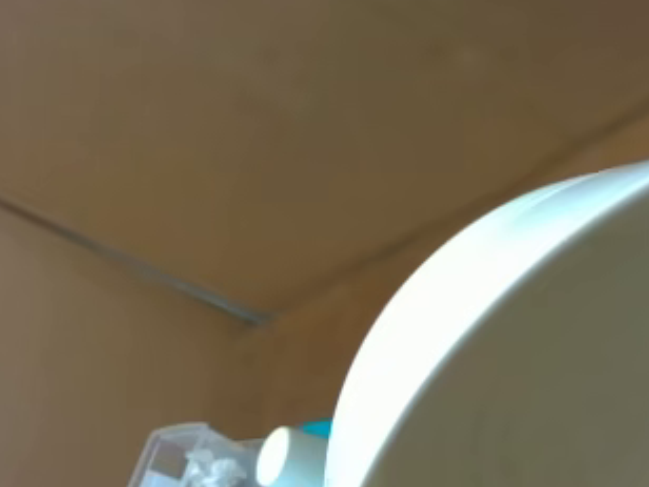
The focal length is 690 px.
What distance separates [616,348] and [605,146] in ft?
1.517

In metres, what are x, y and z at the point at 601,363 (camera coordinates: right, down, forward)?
(0.050, 0.022, 0.122)

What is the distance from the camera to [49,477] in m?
1.116

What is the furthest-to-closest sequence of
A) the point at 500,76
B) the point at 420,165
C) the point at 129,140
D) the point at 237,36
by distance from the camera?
1. the point at 129,140
2. the point at 420,165
3. the point at 237,36
4. the point at 500,76

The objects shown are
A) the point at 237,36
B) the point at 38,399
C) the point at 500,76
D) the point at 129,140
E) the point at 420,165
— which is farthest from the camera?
the point at 38,399

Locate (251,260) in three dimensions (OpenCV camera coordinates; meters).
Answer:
(-0.107, 0.026, 1.012)

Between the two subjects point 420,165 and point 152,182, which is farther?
point 152,182

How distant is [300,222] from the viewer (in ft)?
2.786

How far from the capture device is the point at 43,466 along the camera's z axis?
1.118m

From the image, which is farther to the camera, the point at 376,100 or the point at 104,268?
the point at 104,268

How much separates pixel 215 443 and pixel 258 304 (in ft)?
1.059

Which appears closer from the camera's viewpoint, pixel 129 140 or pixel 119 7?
pixel 119 7

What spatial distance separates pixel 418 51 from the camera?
0.530m

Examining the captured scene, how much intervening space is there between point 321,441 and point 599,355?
1.744 feet

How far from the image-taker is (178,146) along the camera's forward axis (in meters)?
0.790

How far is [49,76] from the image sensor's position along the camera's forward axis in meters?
0.748

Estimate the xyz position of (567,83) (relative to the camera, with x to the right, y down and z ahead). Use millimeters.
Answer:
(179, -117, 509)

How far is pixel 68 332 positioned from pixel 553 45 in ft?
3.226

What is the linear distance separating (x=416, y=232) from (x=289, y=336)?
335 mm

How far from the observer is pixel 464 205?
0.696 m

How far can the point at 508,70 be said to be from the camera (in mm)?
517

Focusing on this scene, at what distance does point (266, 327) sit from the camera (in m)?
1.160

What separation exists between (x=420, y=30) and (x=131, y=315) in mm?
901
